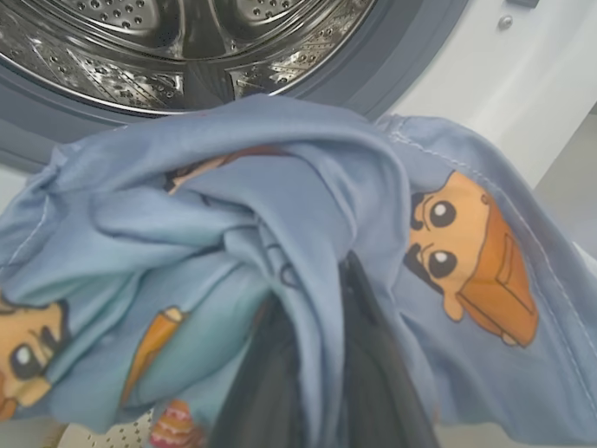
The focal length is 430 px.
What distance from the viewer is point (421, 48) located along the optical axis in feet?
0.78

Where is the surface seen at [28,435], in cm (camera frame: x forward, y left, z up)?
(43.7, 25.6, -20.1)

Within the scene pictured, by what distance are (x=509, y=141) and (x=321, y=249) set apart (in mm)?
260

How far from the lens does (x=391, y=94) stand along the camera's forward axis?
261 mm

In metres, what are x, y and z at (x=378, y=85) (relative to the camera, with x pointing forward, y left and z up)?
(0.254, -0.048, 0.085)

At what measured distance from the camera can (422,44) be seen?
235mm

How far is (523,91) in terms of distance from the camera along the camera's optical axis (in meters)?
0.27

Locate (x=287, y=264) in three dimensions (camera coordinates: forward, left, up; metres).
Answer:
(0.083, 0.002, -0.008)

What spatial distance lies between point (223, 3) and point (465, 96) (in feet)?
1.12

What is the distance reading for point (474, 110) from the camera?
0.925 feet

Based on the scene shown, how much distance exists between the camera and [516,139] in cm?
29.3

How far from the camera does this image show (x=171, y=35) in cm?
50.3

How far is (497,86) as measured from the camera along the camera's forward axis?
269mm

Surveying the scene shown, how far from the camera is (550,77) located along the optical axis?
256 mm

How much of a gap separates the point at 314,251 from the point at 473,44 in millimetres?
222
